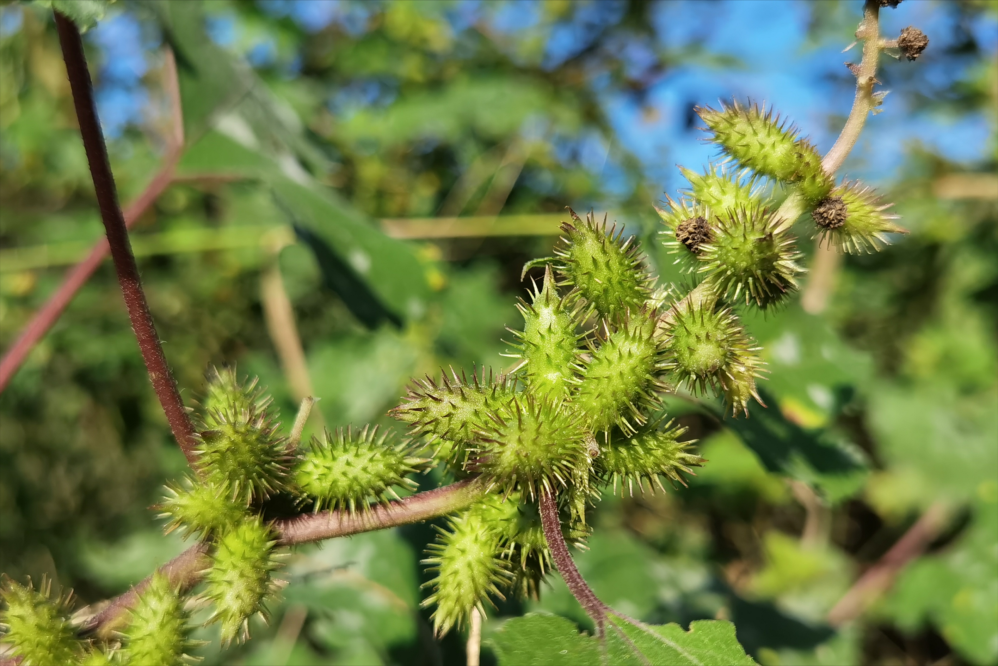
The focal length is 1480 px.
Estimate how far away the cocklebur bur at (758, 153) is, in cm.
24.1
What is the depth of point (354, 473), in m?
0.24
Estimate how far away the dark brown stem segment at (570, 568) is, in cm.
23.5
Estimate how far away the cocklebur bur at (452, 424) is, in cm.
24.0
